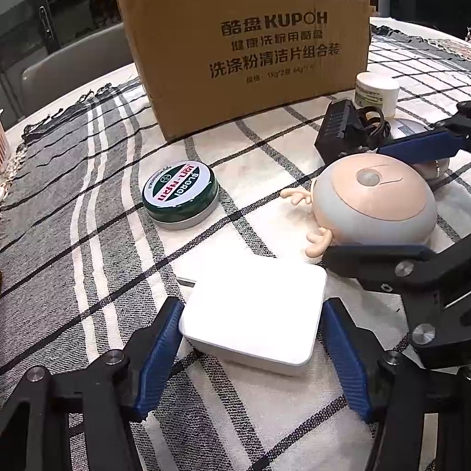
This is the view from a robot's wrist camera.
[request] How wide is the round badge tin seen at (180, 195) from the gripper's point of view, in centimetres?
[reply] Around 4.6 cm.
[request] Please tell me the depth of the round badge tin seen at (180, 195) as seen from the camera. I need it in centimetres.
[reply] Around 16.2 cm.
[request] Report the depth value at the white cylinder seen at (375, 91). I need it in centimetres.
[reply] Around 19.7 cm.
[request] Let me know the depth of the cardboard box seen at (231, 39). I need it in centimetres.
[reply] Around 18.9 cm.
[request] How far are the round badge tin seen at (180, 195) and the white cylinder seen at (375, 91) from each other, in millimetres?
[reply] Around 174 mm.
